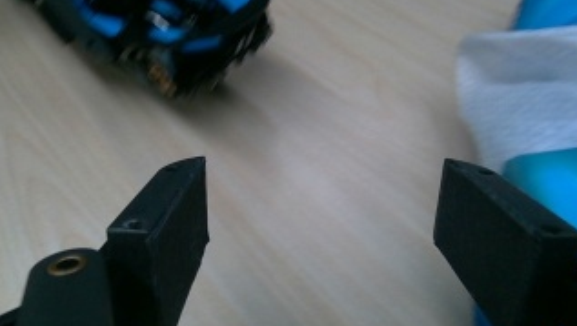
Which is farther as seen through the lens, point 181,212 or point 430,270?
point 430,270

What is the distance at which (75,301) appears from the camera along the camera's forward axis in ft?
0.184

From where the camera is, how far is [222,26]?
16.7 cm

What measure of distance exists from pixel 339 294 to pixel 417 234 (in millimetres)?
44

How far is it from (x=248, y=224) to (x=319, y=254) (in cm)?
3.3

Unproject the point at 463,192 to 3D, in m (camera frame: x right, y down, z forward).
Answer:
(0.038, 0.006, 0.087)

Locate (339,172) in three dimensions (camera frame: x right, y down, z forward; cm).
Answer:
(2.4, 0.4, 19.1)

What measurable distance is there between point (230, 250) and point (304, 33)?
16.1cm

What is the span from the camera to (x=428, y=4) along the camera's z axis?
0.928ft

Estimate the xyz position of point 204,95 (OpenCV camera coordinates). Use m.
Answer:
(-0.048, -0.039, 0.227)

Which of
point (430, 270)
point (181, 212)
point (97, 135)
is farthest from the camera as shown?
point (97, 135)

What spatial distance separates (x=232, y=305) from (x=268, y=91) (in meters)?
0.122

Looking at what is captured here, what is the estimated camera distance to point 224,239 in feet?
0.557

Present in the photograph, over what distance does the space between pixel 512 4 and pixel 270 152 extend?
217 mm

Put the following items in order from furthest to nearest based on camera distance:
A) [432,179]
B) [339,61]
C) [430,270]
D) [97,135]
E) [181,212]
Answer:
[339,61] > [97,135] > [432,179] > [430,270] > [181,212]

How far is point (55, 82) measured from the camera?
0.778 feet

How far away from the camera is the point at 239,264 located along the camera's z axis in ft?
0.534

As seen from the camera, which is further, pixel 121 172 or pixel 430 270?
pixel 121 172

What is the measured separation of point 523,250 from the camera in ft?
0.225

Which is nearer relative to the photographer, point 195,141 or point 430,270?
point 430,270

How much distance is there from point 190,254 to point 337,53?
19.3 cm

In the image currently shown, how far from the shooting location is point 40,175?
193 mm

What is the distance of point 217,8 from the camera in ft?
0.594
